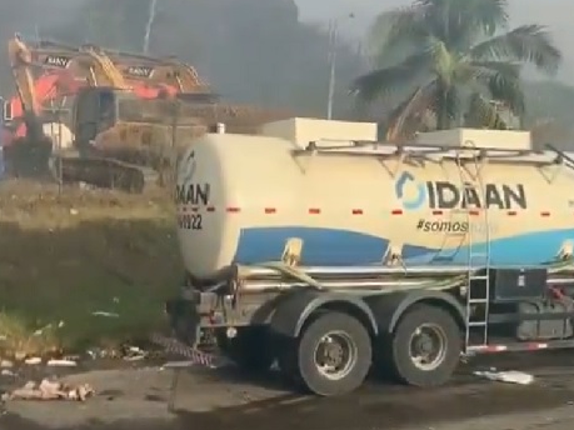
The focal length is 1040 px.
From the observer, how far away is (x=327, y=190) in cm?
1099

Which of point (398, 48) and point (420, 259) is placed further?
point (398, 48)

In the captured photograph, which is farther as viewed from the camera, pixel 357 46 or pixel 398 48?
pixel 357 46

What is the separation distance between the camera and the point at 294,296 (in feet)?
35.4

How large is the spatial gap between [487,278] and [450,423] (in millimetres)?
2756

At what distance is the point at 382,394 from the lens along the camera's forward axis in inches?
423

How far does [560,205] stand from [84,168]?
53.0ft

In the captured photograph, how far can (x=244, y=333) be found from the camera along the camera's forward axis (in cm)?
1166

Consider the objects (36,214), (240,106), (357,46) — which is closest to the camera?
(36,214)

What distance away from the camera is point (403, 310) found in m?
11.0

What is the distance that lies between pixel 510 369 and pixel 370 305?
229cm

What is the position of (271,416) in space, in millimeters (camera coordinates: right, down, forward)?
(-139, 1869, 9662)

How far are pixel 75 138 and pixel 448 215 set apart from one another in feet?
68.4

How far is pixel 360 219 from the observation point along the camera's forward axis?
11.1m

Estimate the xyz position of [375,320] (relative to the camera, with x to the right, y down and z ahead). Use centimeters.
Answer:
(93, 111, 1100)

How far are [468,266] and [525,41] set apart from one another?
37.5 ft

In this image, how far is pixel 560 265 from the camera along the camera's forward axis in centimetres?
1235

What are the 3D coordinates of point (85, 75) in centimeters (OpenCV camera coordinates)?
(-679, -470, 3501)

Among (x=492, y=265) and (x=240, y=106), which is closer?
(x=492, y=265)

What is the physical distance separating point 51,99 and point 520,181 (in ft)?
82.3

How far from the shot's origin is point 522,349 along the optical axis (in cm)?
1204

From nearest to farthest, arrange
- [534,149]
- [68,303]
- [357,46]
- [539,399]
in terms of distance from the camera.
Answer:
[539,399] < [534,149] < [68,303] < [357,46]

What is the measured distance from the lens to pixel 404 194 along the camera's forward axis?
11403 mm
